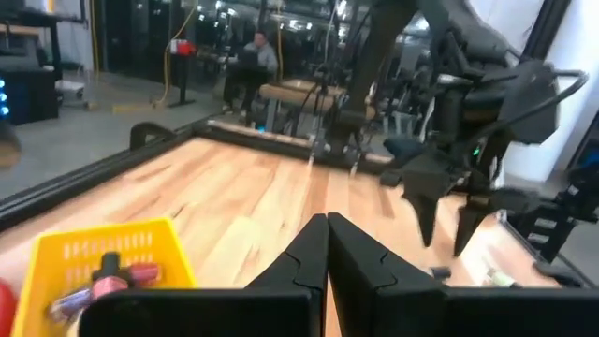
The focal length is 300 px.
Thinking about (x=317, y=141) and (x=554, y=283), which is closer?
(x=554, y=283)

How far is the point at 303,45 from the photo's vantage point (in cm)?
401.5

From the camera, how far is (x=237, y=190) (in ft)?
1.81

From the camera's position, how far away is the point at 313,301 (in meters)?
0.04

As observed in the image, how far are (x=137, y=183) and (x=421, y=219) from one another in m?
0.45

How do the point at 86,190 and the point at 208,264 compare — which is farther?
the point at 86,190

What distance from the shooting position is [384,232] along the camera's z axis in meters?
0.50

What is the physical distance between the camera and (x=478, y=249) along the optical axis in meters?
0.51

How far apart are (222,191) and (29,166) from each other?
2498mm

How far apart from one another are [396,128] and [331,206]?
99.71 inches

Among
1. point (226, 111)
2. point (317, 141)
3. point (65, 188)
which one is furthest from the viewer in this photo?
point (226, 111)

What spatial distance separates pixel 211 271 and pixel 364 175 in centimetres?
48.6

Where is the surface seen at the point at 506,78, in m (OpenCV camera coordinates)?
(0.207, -0.094, 0.303)

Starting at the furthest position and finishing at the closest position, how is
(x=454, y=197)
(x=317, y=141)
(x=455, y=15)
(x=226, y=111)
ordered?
(x=226, y=111)
(x=317, y=141)
(x=454, y=197)
(x=455, y=15)

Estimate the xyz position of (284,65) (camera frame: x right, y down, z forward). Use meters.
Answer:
(-0.221, -1.419, 4.071)

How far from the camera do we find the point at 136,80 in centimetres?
461.0

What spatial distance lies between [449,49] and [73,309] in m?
0.46

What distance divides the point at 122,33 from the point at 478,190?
5.34 meters

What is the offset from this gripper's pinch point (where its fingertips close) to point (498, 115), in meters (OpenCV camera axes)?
(0.188, -0.075, 0.193)

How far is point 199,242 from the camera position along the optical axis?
15.50 inches

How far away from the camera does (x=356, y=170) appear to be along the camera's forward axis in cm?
76.1

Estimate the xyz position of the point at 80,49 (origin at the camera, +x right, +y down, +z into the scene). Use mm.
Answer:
(-3011, -1671, 4091)

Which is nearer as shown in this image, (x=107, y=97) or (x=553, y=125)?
(x=553, y=125)

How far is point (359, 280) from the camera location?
6.6 centimetres

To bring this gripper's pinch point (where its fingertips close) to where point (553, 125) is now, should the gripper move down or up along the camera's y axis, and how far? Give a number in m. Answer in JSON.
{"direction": "up", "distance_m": 0.065}

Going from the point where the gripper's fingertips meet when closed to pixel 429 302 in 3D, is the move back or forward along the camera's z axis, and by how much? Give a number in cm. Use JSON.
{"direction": "back", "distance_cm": 7.1}

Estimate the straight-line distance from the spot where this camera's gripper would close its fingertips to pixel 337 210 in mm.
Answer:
445
